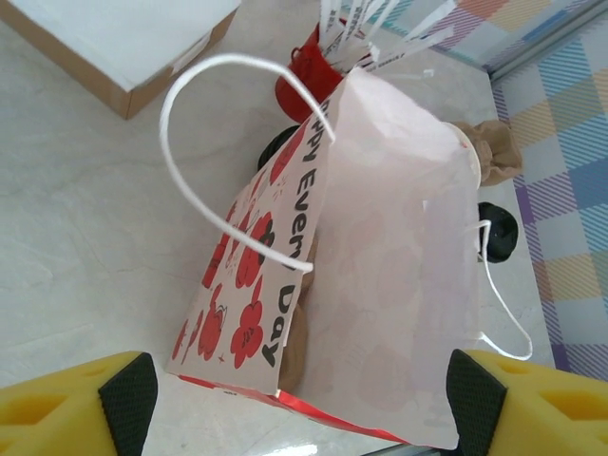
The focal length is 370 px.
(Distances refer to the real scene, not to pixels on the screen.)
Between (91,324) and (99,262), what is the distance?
61 mm

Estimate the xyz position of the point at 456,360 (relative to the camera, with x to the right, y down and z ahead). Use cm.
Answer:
(3.8, 3.2, 8.9)

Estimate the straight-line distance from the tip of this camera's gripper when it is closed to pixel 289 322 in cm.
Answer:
8.7

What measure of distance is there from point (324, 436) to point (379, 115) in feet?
1.225

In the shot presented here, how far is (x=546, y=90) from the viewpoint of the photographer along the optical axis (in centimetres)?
82.7

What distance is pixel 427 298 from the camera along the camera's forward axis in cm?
27.7

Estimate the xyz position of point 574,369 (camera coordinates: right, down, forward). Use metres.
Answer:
(0.557, 0.282, 0.745)

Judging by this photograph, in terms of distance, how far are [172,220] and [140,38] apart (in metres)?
0.196

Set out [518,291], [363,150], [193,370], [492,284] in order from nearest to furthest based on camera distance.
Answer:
[193,370] < [363,150] < [492,284] < [518,291]

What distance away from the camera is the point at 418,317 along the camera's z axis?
0.908 ft

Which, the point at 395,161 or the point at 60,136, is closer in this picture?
the point at 395,161

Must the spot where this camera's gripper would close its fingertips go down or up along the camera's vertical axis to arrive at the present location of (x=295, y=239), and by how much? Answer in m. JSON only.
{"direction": "up", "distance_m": 0.029}

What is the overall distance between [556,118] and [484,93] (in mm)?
160

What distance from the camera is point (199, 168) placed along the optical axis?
45.4 centimetres

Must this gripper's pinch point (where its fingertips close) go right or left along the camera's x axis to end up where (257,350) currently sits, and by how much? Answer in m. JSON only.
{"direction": "left", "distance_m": 0.022}

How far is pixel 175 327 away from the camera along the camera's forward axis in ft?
1.292

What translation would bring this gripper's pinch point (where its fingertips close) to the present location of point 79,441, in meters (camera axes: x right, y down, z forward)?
(-0.038, 0.001, -0.030)

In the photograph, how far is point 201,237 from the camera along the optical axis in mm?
433

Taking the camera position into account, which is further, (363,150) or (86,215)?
(86,215)

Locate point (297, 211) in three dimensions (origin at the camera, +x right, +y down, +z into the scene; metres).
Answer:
(0.000, -0.010, 0.218)

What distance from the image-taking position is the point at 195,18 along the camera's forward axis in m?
0.433

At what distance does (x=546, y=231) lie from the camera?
80.8 cm

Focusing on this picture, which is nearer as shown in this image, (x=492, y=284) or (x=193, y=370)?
(x=193, y=370)

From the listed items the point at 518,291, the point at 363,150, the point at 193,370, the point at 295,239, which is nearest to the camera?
the point at 295,239

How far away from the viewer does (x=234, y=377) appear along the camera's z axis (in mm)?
205

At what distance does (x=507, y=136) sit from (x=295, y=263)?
650 millimetres

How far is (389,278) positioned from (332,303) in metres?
0.083
